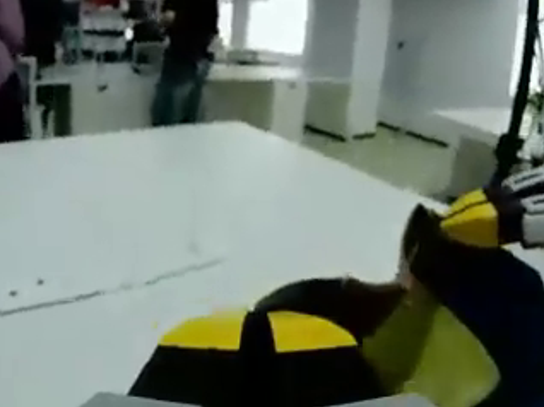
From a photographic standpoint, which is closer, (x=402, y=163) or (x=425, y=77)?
(x=402, y=163)

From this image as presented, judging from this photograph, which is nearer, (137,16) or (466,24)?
(466,24)

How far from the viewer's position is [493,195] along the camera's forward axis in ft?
0.78

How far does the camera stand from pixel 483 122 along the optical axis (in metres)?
2.05

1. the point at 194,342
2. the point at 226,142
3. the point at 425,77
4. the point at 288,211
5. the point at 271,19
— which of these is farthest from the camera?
the point at 271,19

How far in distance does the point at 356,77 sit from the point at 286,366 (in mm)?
4427

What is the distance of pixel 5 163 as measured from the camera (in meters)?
0.60

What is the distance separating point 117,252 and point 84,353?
0.17 m

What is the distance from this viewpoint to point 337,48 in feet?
13.49

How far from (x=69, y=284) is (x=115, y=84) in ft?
6.60

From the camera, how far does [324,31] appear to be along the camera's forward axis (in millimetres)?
4198

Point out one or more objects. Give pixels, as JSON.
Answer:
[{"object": "garment", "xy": [498, 310]}]

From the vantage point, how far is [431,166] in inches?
142.11

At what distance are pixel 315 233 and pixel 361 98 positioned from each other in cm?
409.2

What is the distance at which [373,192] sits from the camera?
711 mm

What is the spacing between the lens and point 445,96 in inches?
168.74

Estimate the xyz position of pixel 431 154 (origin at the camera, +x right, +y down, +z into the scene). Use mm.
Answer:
(1922, -538, 4036)

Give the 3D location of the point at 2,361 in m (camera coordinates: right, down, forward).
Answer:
(-0.230, 0.149, 0.231)
